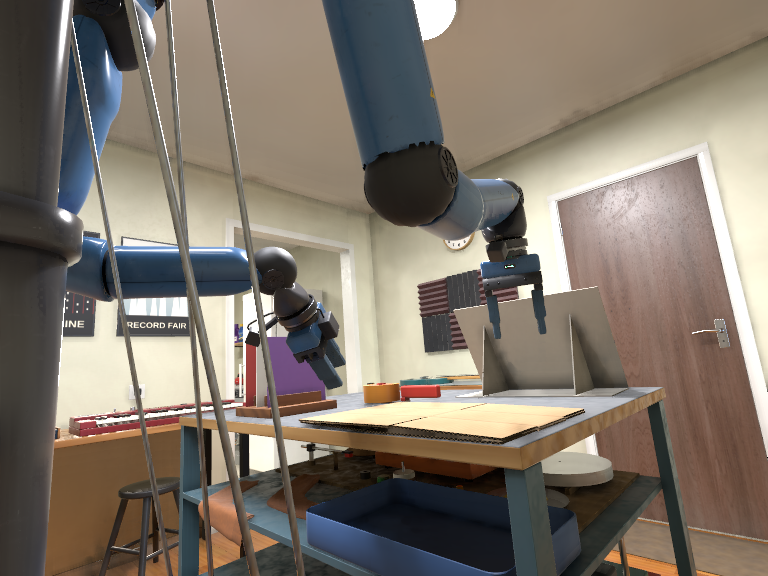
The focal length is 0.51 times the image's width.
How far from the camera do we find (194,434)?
4.162 ft

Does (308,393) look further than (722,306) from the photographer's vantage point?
No

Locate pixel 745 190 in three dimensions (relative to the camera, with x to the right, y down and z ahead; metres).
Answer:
(1.886, -0.509, 2.122)

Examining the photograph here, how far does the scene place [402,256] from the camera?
3.80 meters

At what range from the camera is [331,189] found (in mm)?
3536

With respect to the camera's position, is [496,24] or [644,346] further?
[644,346]

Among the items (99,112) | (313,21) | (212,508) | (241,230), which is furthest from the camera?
(241,230)

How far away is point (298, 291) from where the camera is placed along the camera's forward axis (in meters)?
0.64

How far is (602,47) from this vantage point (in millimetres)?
2106

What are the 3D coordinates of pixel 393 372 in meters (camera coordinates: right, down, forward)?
(0.088, 0.781, 3.757)

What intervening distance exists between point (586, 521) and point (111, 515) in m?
2.52

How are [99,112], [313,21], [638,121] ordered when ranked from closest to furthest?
[99,112] < [313,21] < [638,121]

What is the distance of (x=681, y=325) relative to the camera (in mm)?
2267

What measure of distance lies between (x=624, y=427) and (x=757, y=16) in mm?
2229

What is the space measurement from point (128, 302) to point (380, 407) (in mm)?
2188

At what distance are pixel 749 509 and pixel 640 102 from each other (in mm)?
2302

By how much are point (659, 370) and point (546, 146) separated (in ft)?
5.39

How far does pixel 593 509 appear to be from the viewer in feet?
2.73

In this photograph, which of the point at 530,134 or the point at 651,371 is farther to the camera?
the point at 530,134

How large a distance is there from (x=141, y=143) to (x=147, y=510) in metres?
2.17

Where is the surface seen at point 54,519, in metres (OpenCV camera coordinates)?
(-1.681, 1.181, 2.075)

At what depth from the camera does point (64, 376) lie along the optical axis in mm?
2207

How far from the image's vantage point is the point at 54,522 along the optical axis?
6.802ft
